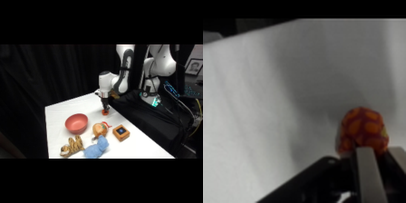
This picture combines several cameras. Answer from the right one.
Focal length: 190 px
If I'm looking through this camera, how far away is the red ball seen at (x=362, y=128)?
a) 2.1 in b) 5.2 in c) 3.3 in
b
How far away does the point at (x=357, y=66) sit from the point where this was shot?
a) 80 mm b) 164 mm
b
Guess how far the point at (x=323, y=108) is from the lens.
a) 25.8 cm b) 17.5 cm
b
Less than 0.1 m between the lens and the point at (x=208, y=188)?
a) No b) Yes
a
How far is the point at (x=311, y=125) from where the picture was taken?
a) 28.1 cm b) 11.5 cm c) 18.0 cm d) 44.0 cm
c
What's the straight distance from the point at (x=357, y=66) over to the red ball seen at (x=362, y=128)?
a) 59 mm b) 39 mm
a
